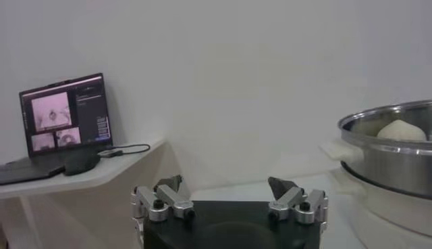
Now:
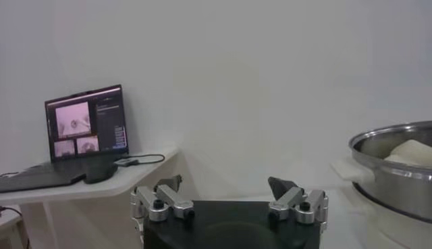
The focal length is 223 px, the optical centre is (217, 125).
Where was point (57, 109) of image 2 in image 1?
[33, 101]
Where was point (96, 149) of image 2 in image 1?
[78, 142]
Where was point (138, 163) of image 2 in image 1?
[122, 153]
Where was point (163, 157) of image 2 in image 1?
[148, 147]
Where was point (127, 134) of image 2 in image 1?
[110, 125]
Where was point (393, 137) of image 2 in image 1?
[381, 118]
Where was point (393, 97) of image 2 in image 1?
[379, 81]
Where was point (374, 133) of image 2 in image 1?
[363, 115]
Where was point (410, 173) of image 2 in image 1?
[398, 149]
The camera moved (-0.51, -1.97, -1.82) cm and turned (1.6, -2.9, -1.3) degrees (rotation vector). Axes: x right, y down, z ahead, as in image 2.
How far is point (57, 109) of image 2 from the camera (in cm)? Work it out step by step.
Same point in image 1: (33, 101)
Lens distortion: small
Without the rotation = (33, 101) rotated by (-1.6, 2.9, 1.3) degrees = (52, 104)
Parallax in x = 52 - 57 = -5 px, too small to triangulate
Depth ≈ 84.4 cm
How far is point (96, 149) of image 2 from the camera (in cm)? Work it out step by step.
Same point in image 1: (78, 142)
Lens distortion: small
Without the rotation = (78, 142) rotated by (-1.6, 2.9, 1.3) degrees = (93, 145)
Parallax in y = 145 - 149 = -4 px, too small to triangulate
Depth ≈ 80.4 cm
